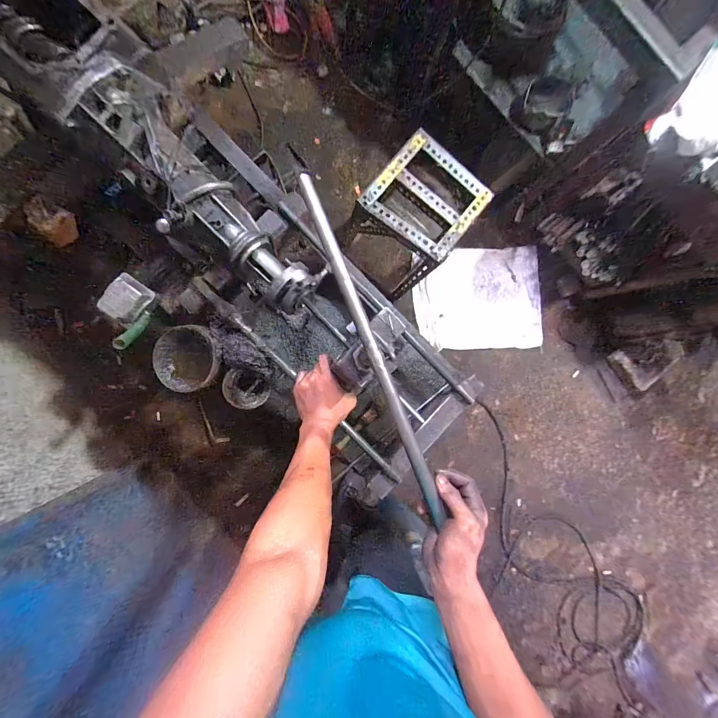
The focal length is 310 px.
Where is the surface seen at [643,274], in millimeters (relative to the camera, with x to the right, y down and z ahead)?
(993, -296, 1082)

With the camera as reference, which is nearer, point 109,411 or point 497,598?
point 109,411

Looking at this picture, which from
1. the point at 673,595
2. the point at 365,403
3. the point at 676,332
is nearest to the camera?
the point at 365,403

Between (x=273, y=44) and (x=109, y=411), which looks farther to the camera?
(x=273, y=44)

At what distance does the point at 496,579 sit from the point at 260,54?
242.0cm

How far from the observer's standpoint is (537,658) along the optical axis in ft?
4.343

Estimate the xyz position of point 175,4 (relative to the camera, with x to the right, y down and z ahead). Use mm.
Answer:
(-678, -1311, 1146)

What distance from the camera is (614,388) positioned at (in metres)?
1.390

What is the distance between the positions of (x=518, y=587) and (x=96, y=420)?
5.938ft

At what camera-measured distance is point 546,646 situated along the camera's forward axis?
133.7 cm

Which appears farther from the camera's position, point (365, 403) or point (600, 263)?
point (600, 263)

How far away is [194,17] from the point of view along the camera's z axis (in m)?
1.179

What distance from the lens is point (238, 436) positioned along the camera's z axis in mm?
1261

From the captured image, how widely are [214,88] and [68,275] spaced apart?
2.943 feet

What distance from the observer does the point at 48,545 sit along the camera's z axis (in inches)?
26.79

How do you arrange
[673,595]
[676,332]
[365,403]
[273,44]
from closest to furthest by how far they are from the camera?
[365,403] < [676,332] < [273,44] < [673,595]

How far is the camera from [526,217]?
1.200 metres

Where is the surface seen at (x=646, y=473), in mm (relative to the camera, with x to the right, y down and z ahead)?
(1317, 525, 1418)

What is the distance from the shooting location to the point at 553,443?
138.8cm

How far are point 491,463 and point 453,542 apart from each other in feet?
3.717

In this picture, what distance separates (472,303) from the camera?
1.344 m

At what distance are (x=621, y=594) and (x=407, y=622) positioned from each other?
1.660 meters

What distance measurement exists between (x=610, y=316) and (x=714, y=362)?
27.73 inches
